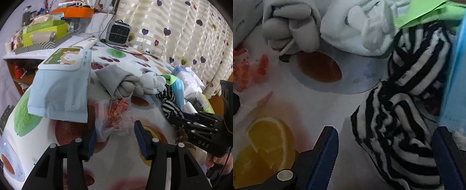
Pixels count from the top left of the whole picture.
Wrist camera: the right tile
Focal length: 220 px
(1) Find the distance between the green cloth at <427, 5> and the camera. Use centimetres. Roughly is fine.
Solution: About 11 centimetres.
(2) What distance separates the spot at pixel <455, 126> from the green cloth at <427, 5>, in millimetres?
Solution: About 73 millimetres.
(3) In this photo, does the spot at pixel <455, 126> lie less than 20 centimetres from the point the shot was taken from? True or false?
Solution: True.
